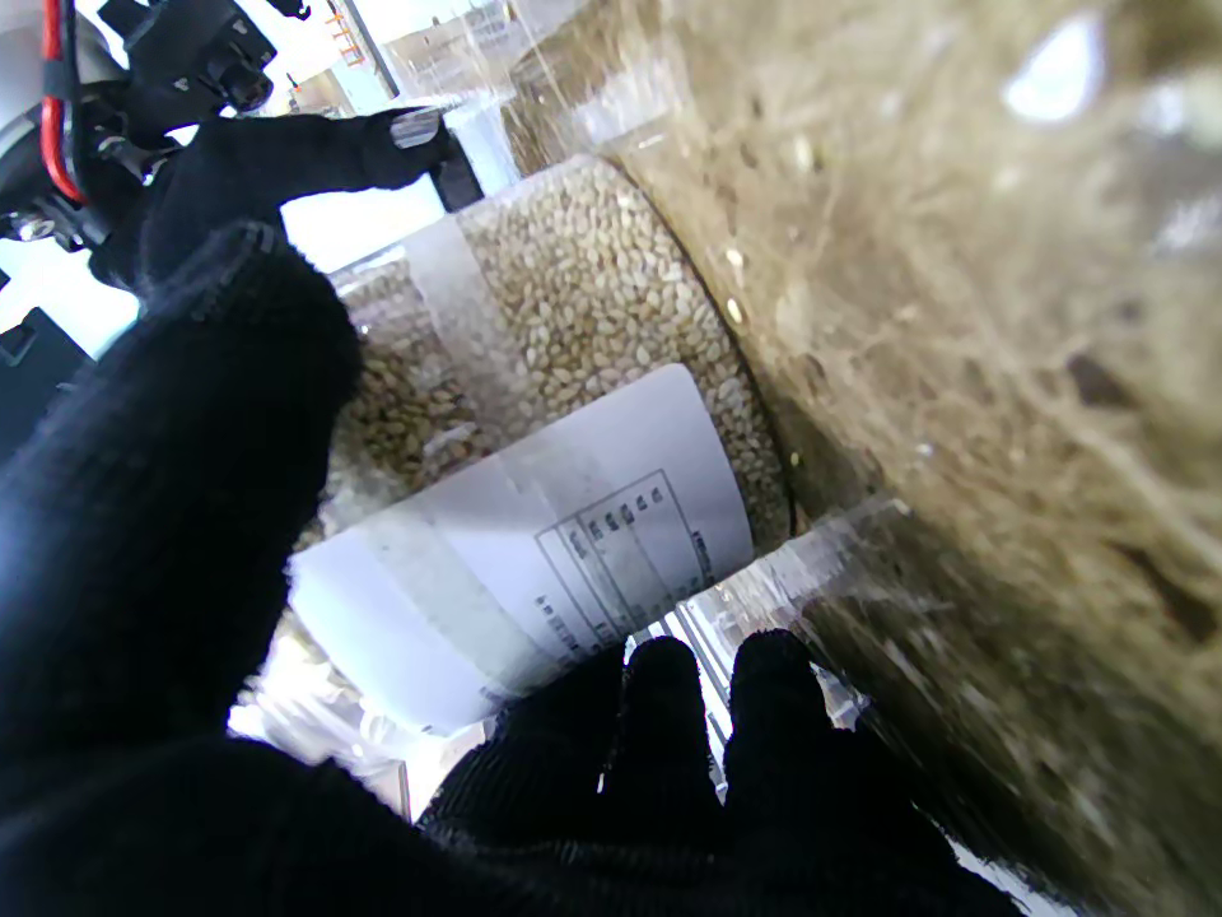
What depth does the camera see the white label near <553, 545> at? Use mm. 94
